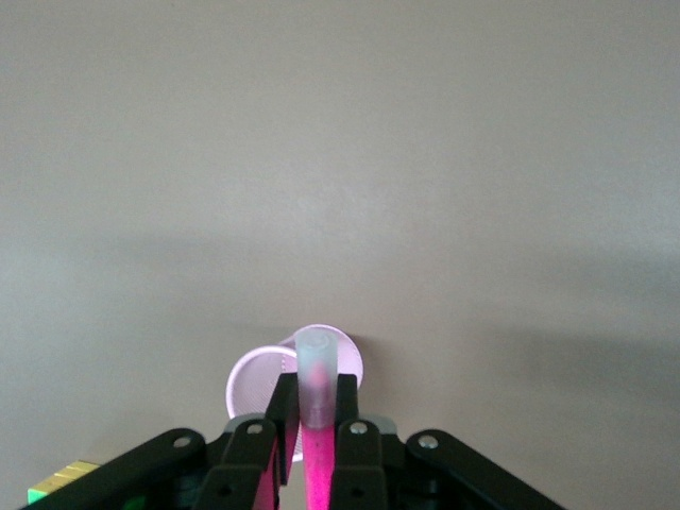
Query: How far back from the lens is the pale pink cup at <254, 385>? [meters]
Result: 0.371
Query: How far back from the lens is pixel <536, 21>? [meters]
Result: 0.326
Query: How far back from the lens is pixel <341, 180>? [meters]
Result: 0.383
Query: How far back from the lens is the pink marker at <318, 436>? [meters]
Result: 0.148
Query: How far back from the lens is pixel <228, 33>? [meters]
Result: 0.407
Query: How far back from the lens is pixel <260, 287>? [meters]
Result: 0.417
